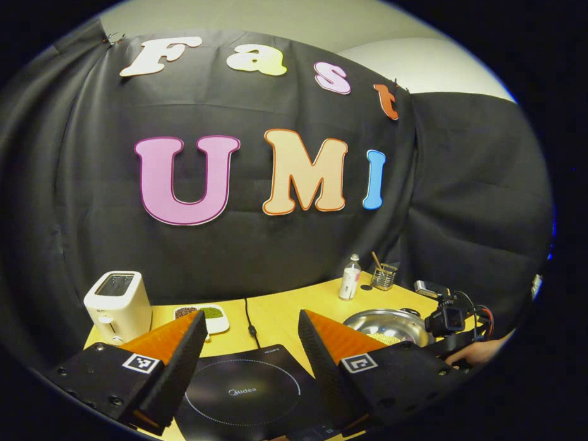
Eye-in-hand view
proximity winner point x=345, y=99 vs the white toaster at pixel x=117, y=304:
the white toaster at pixel x=117, y=304
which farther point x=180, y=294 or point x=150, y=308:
point x=180, y=294
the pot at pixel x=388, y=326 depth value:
42.5 cm
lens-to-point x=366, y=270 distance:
92.0 cm
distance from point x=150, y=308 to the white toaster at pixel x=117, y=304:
20.8 cm
